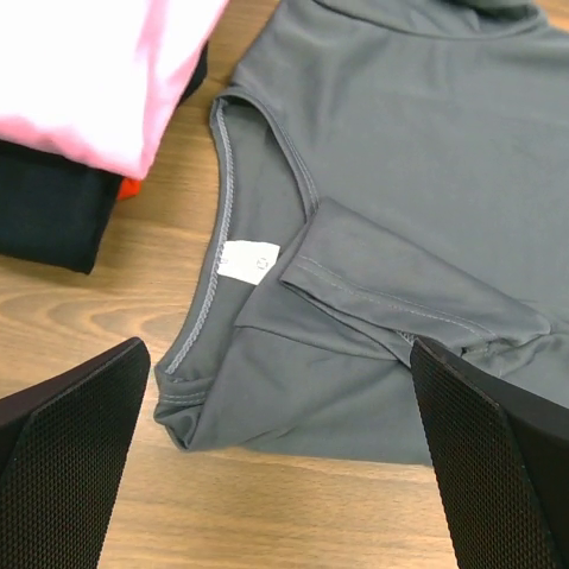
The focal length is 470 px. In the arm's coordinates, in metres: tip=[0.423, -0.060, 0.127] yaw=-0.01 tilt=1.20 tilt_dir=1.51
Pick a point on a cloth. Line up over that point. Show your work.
Cloth: at (453, 166)
Where the gripper would land: (262, 385)
Gap right in the image ≈ 0.123 m
Gap up in the image ≈ 0.143 m
Image right, in the arm's axes = (cos(yaw), sin(yaw)) = (cos(-0.01), sin(-0.01)) = (1.000, -0.010)
Image up, in the arm's axes = (-sin(yaw), cos(yaw)) = (0.010, 1.000)
Move = gap right × image right + gap up × image up = 0.123 × (1.000, -0.010) + 0.143 × (0.010, 1.000) = (0.124, 0.142) m
New position = tip + move = (0.423, -0.060) + (0.124, 0.142) = (0.547, 0.082) m
Length of the move = √(0.124² + 0.142²) = 0.189 m
Already lined up (within 0.02 m)? 0.189 ≥ 0.02, so no
